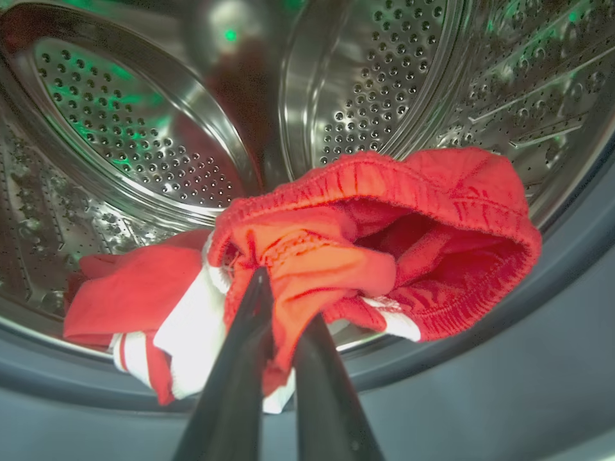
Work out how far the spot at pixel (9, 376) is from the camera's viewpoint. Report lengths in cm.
Around 13.8 cm
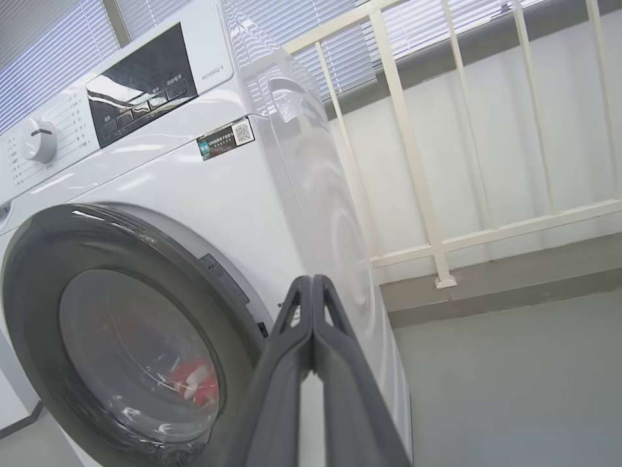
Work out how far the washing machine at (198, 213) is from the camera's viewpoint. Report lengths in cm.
Around 36.1 cm
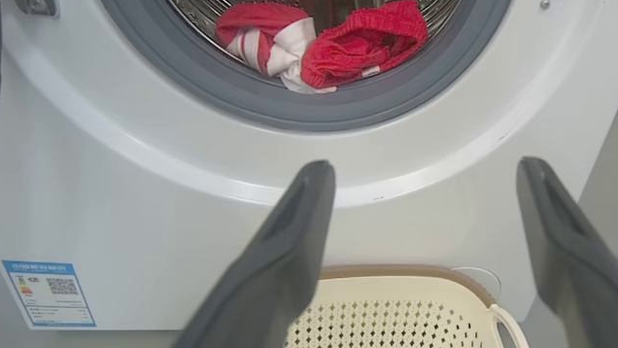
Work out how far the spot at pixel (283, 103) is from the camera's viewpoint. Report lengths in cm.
Around 44.3 cm
